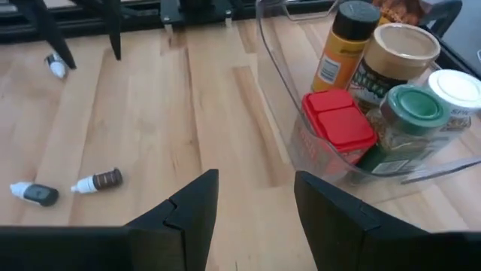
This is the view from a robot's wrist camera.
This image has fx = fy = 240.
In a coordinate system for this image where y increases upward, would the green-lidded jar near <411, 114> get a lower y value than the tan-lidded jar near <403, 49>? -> yes
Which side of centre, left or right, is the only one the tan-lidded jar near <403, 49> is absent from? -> left
